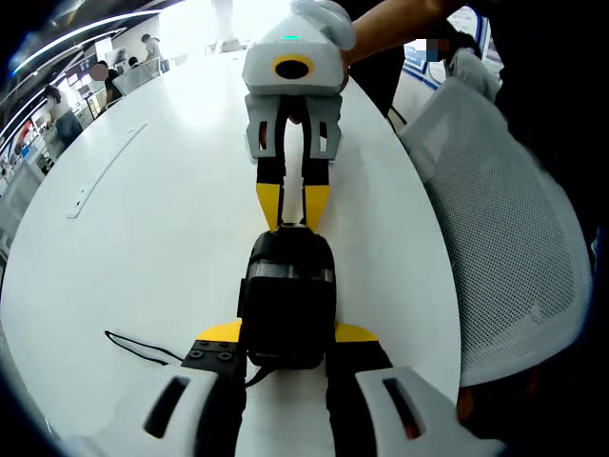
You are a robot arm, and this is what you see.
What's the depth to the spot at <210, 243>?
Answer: 18.7 cm
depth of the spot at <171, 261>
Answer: 17.2 cm
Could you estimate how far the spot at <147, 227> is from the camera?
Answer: 19.1 cm
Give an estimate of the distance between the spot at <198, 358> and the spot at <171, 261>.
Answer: 13.6 cm
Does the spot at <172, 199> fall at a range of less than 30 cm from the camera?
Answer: yes
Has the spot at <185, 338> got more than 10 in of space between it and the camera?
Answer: no
